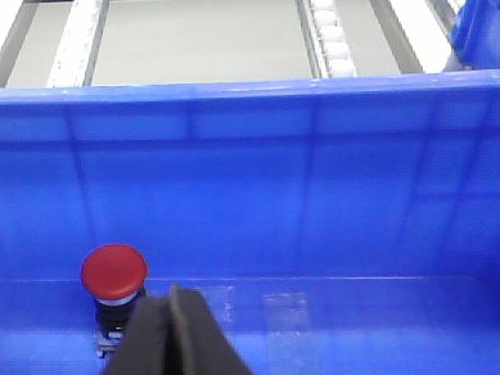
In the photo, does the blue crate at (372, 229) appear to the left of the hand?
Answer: No
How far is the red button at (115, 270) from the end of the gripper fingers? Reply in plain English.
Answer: The fingertips are 25.6 cm from the red button at (115, 270).
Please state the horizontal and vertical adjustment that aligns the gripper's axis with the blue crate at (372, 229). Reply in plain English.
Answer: The alignment correction needed for the blue crate at (372, 229) in the gripper's own frame is 13.4 cm right and 11.0 cm down.
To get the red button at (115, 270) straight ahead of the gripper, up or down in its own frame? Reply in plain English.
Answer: To aim directly at the red button at (115, 270), the end effector must shift, in its own frame, down.
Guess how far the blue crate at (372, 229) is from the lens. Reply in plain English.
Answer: Somewhere near 41.2 cm.
